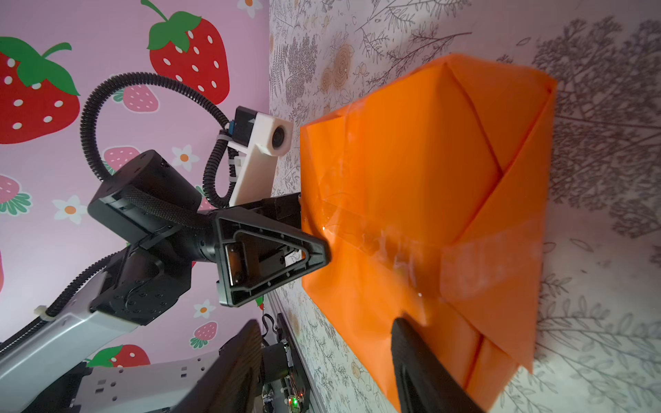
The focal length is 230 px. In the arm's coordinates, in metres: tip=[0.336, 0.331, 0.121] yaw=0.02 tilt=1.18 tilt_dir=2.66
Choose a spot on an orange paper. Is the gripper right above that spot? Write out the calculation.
Orange paper: at (425, 162)
Where the gripper would land: (380, 317)
Offset right in the image: about 0.029 m
Offset up in the image: about 0.062 m
Image right, in the arm's axes = (cos(yaw), sin(yaw)) = (cos(0.02), sin(0.02)) = (1.000, 0.020)
Image up, in the arm's axes = (-sin(yaw), cos(yaw)) = (-0.020, 1.000)
Move = offset right * image right + offset up * image up = 0.029 * (1.000, 0.020) + 0.062 * (-0.020, 1.000) = (0.028, 0.063) m
Target = tip + move = (0.336, 0.331) + (0.028, 0.063) = (0.364, 0.394) m
Distance to move = sqrt(0.028^2 + 0.063^2) = 0.069 m
Lined up (within 0.02 m)? 0.069 >= 0.02, so no
